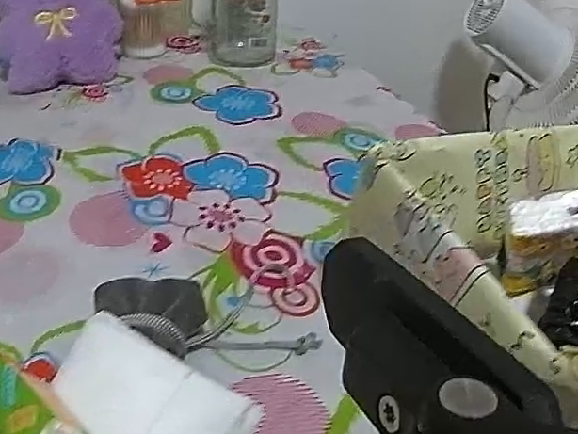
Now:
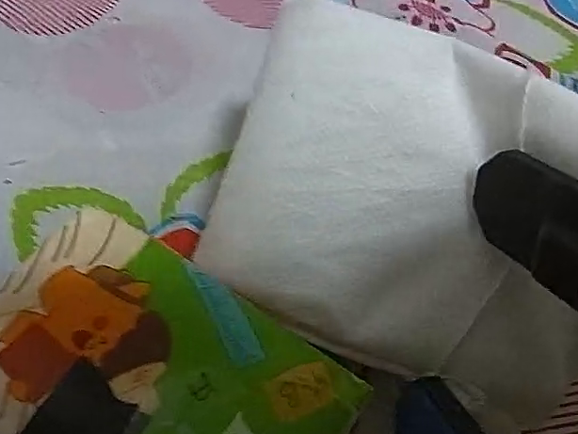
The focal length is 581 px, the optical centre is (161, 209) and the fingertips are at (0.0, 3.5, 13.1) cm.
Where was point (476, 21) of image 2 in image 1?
[257, 215]
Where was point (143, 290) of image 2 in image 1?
out of view
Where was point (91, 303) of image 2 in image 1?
out of view
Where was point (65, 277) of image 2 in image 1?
out of view
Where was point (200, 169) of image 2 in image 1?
[55, 331]
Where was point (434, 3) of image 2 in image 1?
[229, 208]
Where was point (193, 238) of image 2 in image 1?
[45, 365]
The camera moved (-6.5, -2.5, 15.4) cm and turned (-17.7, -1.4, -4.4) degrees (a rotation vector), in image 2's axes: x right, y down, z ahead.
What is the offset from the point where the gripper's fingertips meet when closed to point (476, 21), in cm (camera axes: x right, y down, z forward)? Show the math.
Match in image 1: (257, 215)
Lens distortion: too large to triangulate
Depth ≈ 23.2 cm
Right of the camera ≈ 14.7 cm
Down from the camera ≈ -8.8 cm
From the fingertips = (right, down, depth) - fingertips = (14.7, -8.8, 23.2) - (0.0, 3.5, 13.1) = (14.7, -12.3, 10.1) cm
Between the fingers? no
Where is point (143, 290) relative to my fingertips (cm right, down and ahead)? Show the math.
Match in image 1: out of view, so can't triangulate
Depth ≈ 11.3 cm
Right of the camera = (x - centre x) · depth / focal length = (143 - 161) · 11.3 / 581 = -0.4 cm
Down from the camera = (y - centre y) · depth / focal length = (290 - 209) · 11.3 / 581 = 1.6 cm
From the fingertips = (right, down, depth) - fingertips = (-0.4, 1.6, 11.3) - (0.0, 3.5, 13.1) = (-0.4, -1.9, -1.8) cm
Between the fingers? no
